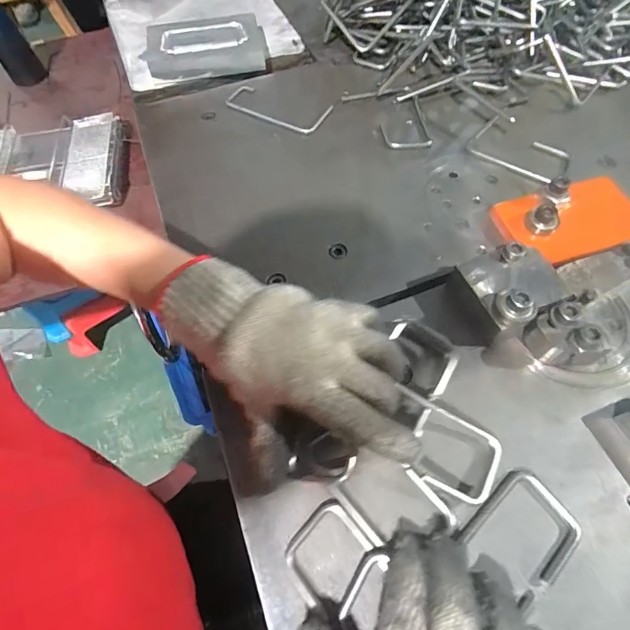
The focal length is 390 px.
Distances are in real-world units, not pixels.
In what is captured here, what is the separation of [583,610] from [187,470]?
475mm

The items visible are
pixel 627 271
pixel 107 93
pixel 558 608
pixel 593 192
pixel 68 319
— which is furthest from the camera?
pixel 68 319

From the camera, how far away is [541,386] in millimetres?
301

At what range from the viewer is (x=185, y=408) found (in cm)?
77.9

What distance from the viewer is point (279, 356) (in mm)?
246

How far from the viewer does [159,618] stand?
21.9 centimetres

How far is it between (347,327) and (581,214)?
26.7cm

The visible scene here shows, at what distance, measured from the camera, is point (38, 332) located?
4.249ft

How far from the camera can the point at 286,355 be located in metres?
0.245

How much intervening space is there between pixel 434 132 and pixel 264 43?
0.887 ft

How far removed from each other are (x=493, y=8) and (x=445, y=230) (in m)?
0.350

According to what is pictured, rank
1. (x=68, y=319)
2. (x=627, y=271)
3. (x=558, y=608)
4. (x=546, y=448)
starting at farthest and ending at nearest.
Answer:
(x=68, y=319) → (x=627, y=271) → (x=546, y=448) → (x=558, y=608)

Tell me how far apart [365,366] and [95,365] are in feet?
4.039

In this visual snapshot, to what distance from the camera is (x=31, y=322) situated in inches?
55.85

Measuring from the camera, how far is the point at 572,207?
369mm

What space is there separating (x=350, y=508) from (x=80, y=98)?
1046mm

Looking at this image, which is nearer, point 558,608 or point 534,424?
point 558,608

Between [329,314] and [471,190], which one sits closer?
[329,314]

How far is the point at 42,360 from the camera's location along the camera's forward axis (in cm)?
124.2

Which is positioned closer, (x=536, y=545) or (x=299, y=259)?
(x=536, y=545)

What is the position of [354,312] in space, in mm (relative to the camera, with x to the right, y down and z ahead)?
(28, -2, 278)

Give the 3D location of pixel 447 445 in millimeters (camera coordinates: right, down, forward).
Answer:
(94, 92, 279)

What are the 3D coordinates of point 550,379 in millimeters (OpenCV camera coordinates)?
(181, 49, 303)
